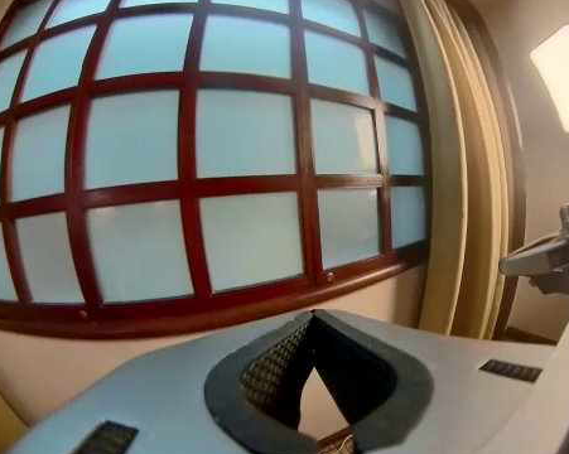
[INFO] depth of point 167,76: 341 mm
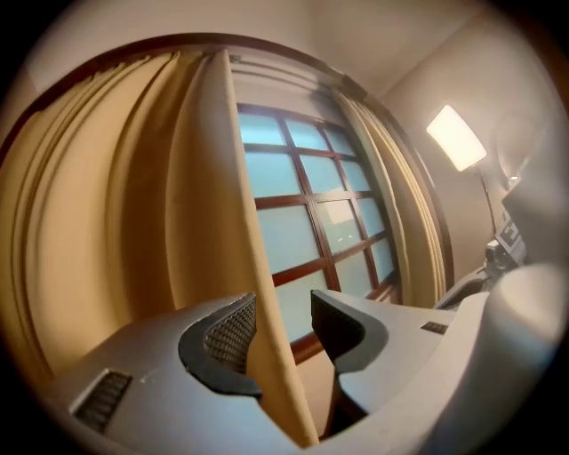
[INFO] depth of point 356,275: 547 mm
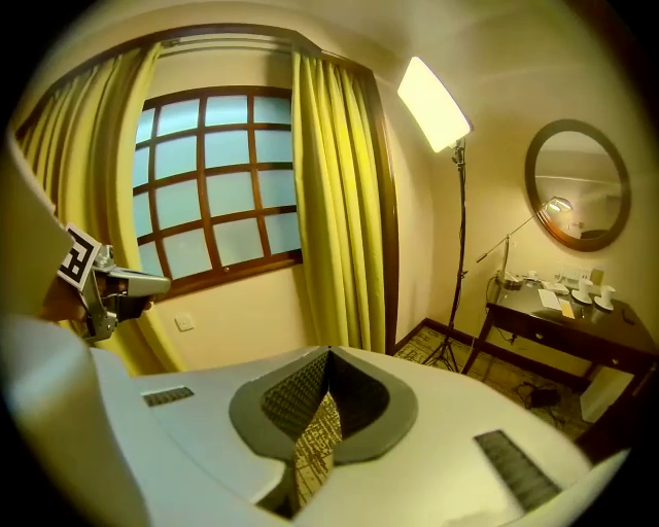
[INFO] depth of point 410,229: 1049 mm
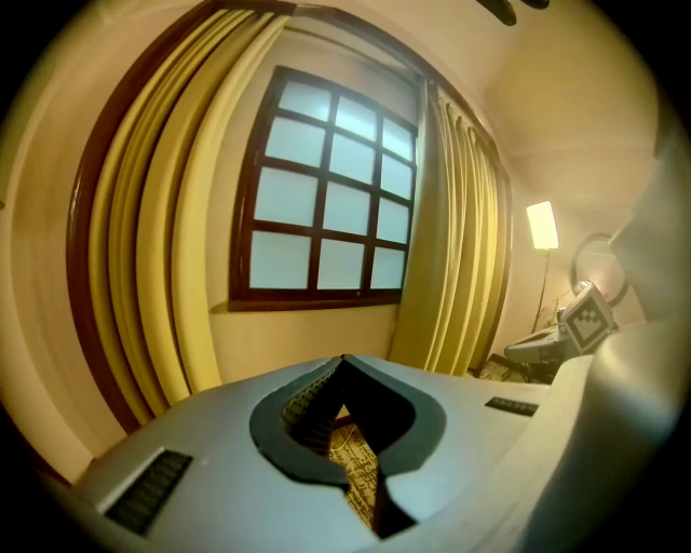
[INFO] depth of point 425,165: 708 mm
